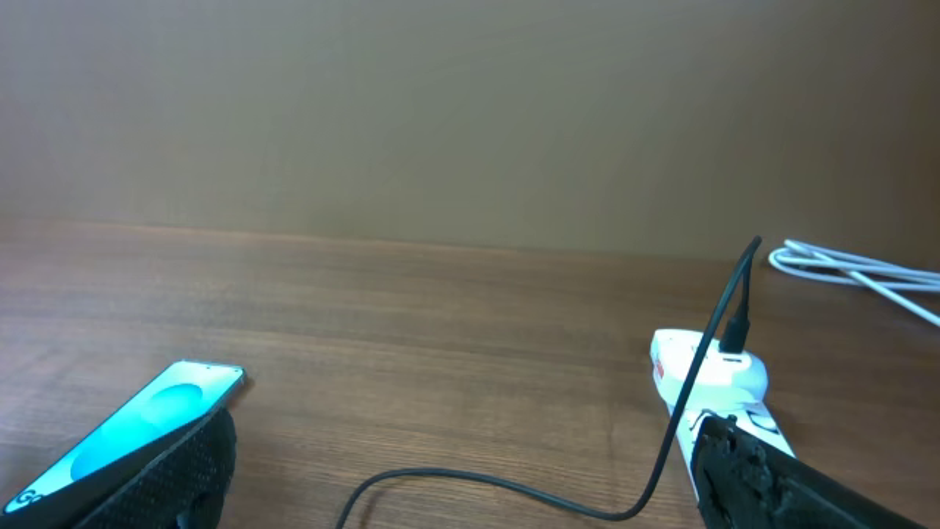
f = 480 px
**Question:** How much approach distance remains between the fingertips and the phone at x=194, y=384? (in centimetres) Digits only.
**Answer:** 22.5

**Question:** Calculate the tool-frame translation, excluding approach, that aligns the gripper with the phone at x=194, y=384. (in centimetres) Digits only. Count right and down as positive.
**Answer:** -21.4, 16.9

